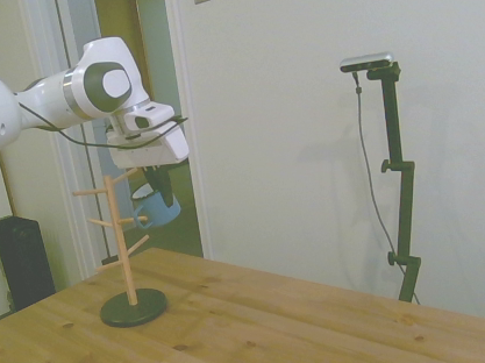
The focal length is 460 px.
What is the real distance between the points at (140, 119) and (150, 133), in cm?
3.2
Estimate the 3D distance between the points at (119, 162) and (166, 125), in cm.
17.8
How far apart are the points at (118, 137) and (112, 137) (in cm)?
1.9
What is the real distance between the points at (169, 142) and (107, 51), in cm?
19.2
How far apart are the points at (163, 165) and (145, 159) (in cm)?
3.6
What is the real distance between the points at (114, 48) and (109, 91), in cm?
10.3
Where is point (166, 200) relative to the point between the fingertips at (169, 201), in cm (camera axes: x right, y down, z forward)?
-0.3, -0.3, -1.6
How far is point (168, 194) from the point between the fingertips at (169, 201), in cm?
2.3
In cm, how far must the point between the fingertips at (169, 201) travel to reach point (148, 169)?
8.3
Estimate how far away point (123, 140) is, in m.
0.928
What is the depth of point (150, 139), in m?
0.881
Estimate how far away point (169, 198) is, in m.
0.955
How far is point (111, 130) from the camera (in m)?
0.963
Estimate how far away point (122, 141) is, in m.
0.932
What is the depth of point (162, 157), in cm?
88.3
